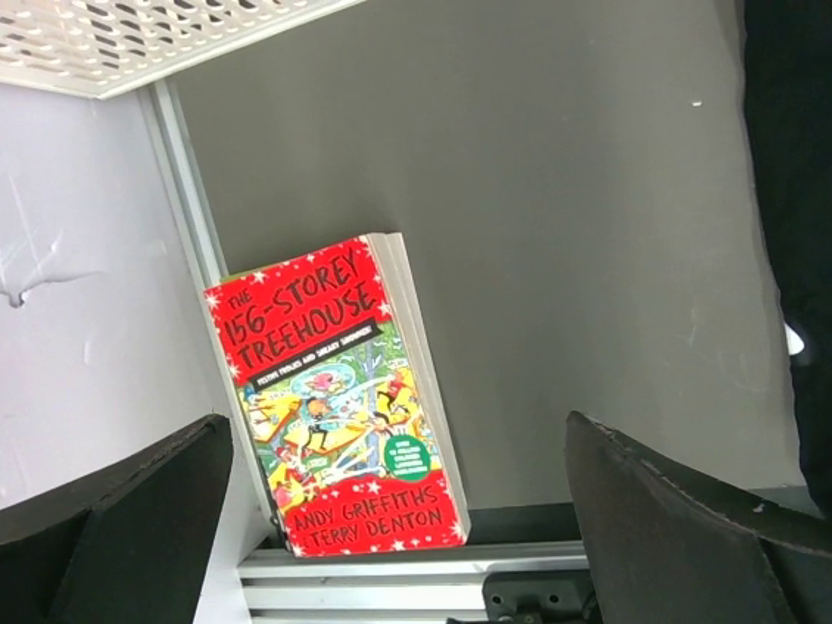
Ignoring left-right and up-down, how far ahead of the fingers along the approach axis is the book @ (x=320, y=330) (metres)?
0.161 m
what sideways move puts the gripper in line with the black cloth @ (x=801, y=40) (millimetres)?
Right by 199 mm
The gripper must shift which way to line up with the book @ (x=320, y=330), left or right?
Left
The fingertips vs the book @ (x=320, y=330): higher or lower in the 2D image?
Lower
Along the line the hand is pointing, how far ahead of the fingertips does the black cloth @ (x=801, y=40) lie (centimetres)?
22.0 cm
